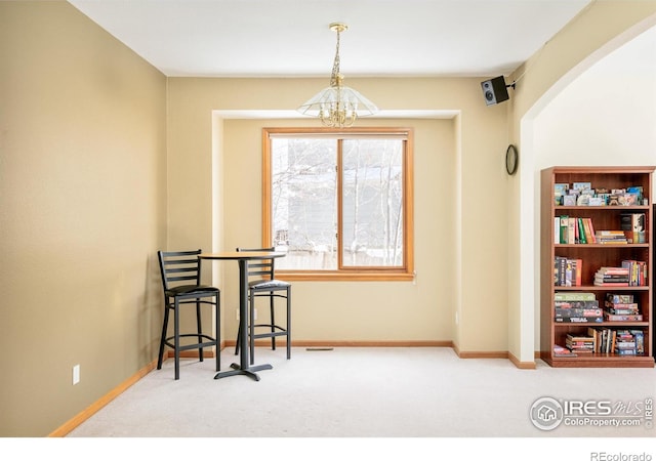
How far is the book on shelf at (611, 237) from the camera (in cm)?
466.0
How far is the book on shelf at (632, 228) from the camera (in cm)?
468.8
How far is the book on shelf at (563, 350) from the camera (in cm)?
464.1
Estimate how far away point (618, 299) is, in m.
4.75
